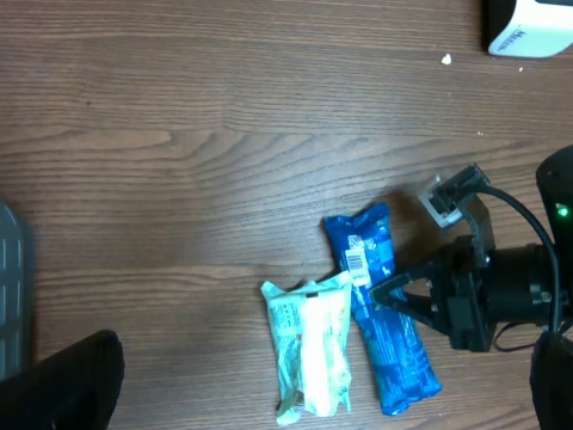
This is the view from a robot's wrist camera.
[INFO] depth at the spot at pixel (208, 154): 0.364 m
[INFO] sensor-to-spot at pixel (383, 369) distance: 0.346 m
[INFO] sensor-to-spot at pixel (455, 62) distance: 0.394 m
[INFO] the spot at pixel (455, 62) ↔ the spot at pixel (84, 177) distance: 0.378 m
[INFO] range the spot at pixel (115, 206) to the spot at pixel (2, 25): 0.179 m
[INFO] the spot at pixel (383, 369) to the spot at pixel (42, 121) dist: 0.372 m
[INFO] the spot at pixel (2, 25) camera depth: 0.353 m
